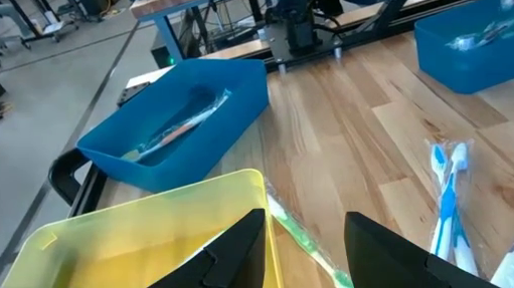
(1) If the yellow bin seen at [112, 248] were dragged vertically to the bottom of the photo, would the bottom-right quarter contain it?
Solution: no
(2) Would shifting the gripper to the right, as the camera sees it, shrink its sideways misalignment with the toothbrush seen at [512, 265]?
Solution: yes
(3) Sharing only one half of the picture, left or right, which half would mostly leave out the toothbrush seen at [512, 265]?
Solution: left
